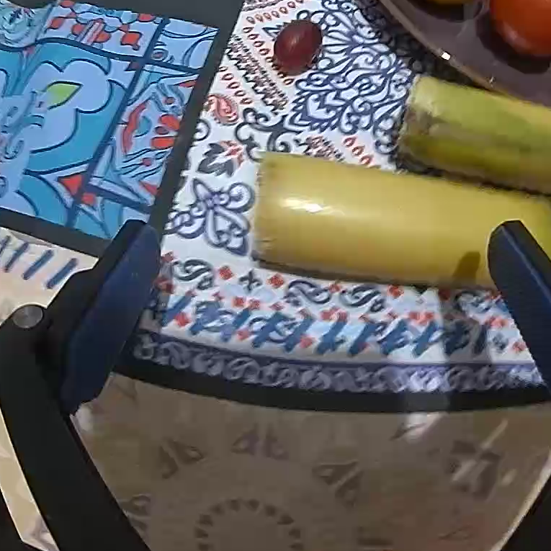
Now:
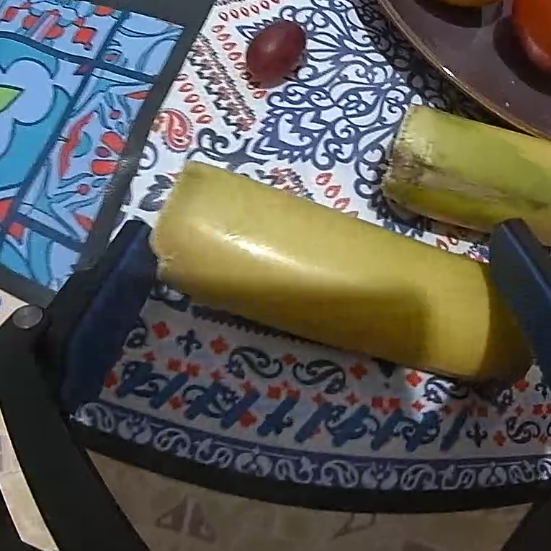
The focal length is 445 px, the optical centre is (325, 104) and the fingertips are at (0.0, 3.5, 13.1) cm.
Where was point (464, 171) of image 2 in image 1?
[465, 124]
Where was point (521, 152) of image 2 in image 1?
[509, 110]
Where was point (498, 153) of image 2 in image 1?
[491, 112]
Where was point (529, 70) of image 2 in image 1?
[508, 53]
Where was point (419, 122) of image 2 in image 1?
[424, 86]
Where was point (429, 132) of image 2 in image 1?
[434, 93]
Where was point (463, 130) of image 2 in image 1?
[461, 94]
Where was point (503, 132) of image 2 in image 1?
[493, 96]
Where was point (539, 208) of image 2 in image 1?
[525, 152]
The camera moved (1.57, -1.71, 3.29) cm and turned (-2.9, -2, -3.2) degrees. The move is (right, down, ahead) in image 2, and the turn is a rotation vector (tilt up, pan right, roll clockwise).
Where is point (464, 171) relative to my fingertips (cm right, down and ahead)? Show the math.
In image 1: (465, 124)
Lens distortion: small
With the camera's turn undone = (465, 124) rotated by (2.9, 2, 3.2) degrees = (481, 110)
Parallax in y = 110 - 171 = -61 px
Pixels from centre = 110 - 104 = 6 px
Depth = (focal length * move down - pixels from centre * move ahead) / parallax = (445 * (-1.71) - 6 * 3.29) / (-61) = (-760.95 - 19.74) / (-61) = -780.69 / (-61) = 12.8 cm
Right of the camera ≈ 4.2 cm
Down from the camera ≈ 2.0 cm
Offset = (right, down, depth) - fingertips = (4.2, 2.0, 12.8) - (0.0, 3.5, 13.1) = (4.2, -1.5, -0.3) cm
Would the fingertips close on that exact spot? maybe
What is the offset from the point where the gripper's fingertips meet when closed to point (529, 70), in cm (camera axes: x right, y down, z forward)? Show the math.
In image 1: (508, 53)
Lens distortion: large, but it has little effect on this depth
With the camera's turn undone = (508, 53) rotated by (2.9, 2, 3.2) degrees = (531, 40)
Parallax in y = 40 - 70 = -30 px
Pixels from centre = 40 - 104 = -64 px
Depth = (focal length * move down - pixels from centre * move ahead) / parallax = (445 * (-1.71) - (-64) * 3.29) / (-30) = (-760.95 - (-210.56)) / (-30) = -550.39 / (-30) = 18.3 cm
Right of the camera ≈ 9.1 cm
Down from the camera ≈ -1.5 cm
Offset = (right, down, depth) - fingertips = (9.1, -1.5, 18.3) - (0.0, 3.5, 13.1) = (9.1, -5.0, 5.2) cm
Would the fingertips close on that exact spot? no
